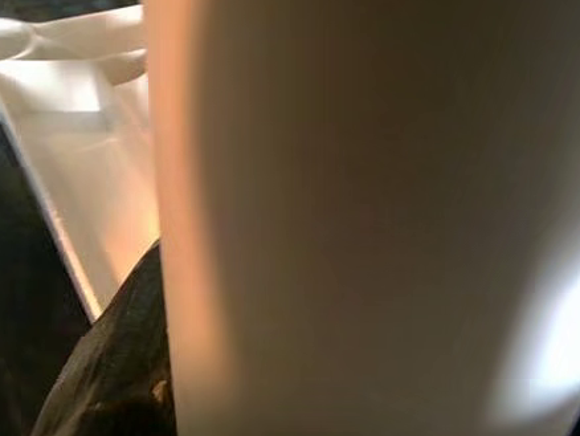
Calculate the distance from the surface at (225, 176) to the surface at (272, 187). Straight line: 0.5 centimetres.
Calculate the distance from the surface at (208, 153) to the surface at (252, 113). Straight line: 0.7 centimetres.
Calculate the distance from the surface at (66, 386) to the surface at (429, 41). Straight line: 5.5 centimetres.
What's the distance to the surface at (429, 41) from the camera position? The surface at (429, 41) sits about 4.2 centimetres away.
